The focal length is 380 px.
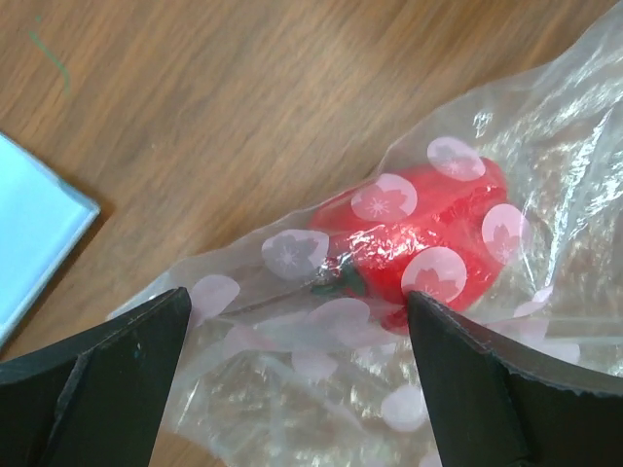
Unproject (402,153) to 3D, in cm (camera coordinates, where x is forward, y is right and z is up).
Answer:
(20.7, 4.6, 4.6)

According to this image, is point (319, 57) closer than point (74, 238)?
No

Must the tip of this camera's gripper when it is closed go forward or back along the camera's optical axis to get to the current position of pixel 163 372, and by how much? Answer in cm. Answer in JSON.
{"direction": "back", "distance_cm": 2.5}

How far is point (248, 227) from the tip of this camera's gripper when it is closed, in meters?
0.071

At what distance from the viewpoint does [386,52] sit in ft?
0.674

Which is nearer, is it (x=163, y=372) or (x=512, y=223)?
(x=163, y=372)

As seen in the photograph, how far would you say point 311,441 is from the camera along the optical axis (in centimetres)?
20.3

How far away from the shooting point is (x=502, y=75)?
0.214 meters

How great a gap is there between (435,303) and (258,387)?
114 mm

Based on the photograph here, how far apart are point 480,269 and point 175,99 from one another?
0.552ft

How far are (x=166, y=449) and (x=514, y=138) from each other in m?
0.261

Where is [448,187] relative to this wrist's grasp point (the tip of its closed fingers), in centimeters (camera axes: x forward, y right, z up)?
(0.8, 6.2, 4.5)

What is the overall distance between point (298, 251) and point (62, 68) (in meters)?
0.156

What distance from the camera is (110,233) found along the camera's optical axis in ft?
0.649

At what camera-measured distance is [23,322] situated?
0.196 metres

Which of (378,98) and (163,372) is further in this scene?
(378,98)

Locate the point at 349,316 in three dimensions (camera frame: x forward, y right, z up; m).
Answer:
(0.148, 0.013, -0.031)

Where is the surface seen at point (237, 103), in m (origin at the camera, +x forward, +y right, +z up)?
(0.199, -0.043, 0.070)

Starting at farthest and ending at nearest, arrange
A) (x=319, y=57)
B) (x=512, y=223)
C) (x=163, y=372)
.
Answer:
(x=319, y=57)
(x=512, y=223)
(x=163, y=372)

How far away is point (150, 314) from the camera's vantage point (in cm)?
11.4

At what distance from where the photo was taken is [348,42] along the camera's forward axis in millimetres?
203

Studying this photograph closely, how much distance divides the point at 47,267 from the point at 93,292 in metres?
0.026

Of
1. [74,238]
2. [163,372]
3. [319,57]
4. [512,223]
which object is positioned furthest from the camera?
[319,57]

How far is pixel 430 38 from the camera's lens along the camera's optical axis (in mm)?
208

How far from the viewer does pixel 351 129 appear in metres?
0.207

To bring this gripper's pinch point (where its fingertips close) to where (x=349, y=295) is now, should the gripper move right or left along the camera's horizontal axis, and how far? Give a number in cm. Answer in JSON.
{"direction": "right", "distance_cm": 2.0}

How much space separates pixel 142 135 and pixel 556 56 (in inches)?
9.26
